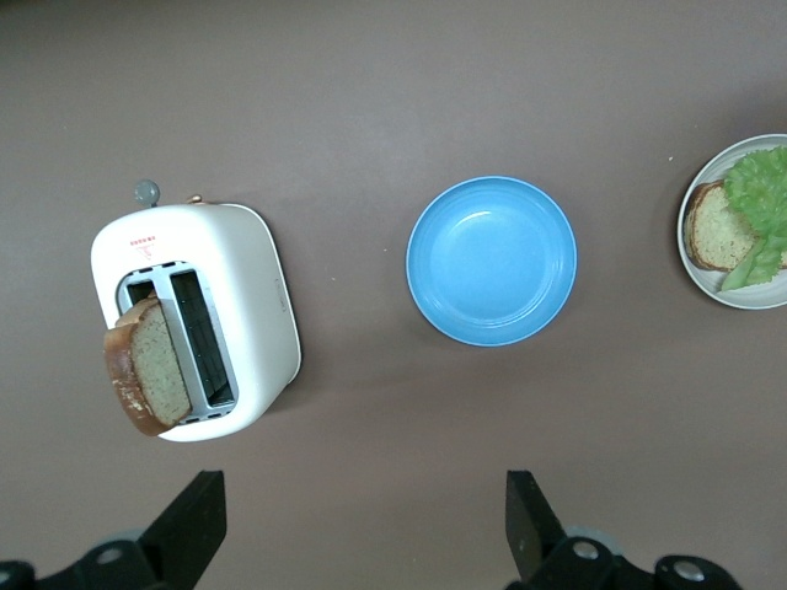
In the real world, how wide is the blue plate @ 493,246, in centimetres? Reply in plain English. Side to side, the width of the blue plate @ 493,246 is about 19.8 cm.
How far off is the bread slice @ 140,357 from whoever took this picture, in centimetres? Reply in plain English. The bread slice @ 140,357 appears at a camera distance of 38.3 cm.
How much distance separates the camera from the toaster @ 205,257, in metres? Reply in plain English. The z-distance from the camera to the toaster @ 205,257 is 0.425 m.
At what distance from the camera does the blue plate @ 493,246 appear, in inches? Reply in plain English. From the lens, the blue plate @ 493,246 is about 22.5 in away.
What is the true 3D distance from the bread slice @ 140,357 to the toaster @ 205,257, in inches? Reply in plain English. Taking depth into account, the bread slice @ 140,357 and the toaster @ 205,257 are 4.0 in apart.
